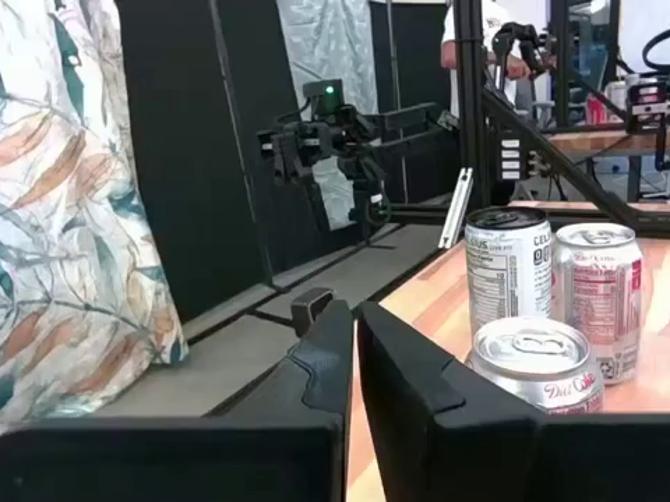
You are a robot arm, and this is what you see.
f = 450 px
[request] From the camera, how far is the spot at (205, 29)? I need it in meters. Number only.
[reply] 2.033
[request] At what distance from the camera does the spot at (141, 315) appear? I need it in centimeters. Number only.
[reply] 163.6
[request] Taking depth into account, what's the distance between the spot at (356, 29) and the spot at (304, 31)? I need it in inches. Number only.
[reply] 18.5
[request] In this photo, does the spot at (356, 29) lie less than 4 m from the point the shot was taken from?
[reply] Yep
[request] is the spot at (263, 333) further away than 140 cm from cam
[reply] Yep
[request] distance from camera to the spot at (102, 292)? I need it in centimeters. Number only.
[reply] 152.3
